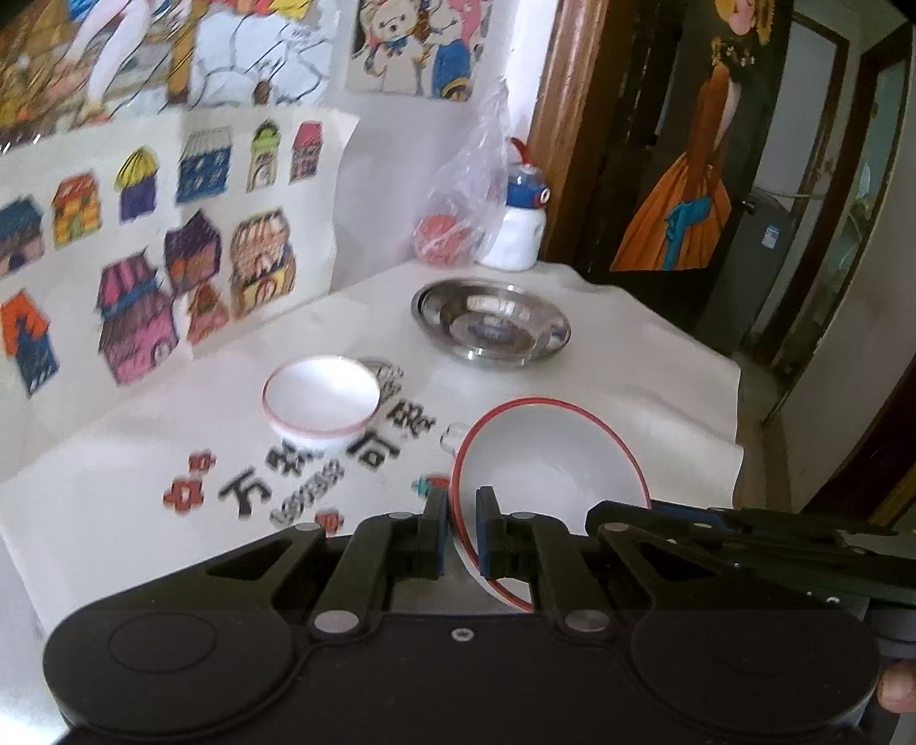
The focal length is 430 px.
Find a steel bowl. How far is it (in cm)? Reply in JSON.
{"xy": [478, 319], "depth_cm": 47.4}
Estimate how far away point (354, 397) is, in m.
0.324
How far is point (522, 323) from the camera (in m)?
0.475
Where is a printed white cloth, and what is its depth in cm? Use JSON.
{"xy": [106, 492], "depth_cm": 22.4}
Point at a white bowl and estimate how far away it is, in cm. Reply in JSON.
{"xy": [319, 402], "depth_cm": 32.2}
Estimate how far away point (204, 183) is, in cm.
27.6
